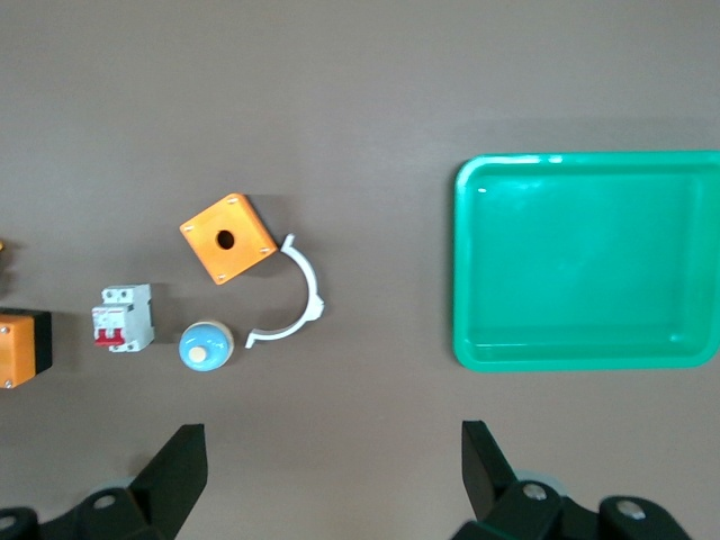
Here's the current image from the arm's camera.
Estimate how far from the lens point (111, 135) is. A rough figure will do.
Roughly 20 inches from the viewpoint.
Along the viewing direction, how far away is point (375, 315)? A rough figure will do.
Approximately 22 inches.
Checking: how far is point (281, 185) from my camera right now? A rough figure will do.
It's 21 inches away.
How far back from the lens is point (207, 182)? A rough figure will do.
Close to 21 inches.
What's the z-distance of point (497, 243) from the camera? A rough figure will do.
Around 21 inches.
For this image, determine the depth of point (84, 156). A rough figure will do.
Close to 21 inches.
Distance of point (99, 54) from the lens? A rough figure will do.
20 inches or so.
